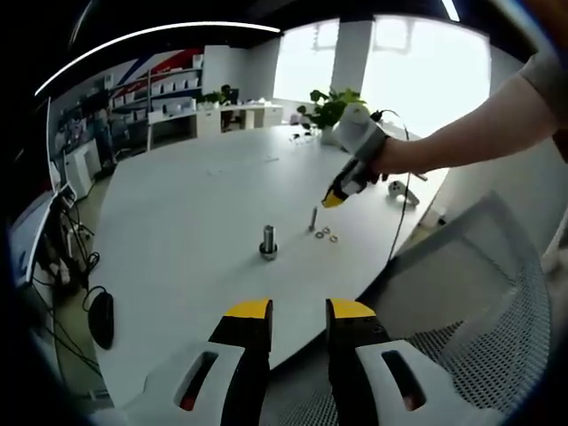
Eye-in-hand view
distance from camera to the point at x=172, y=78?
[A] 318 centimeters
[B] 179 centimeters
A
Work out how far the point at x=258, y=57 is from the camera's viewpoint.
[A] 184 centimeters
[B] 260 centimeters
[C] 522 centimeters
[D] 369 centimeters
D
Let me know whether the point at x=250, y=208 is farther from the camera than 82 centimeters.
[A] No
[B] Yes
A
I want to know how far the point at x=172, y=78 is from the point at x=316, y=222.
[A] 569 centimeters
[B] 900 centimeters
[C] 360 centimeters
A
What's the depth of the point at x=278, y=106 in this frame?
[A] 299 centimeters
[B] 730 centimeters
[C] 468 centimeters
A
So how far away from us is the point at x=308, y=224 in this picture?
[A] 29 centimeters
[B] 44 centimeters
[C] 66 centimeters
B
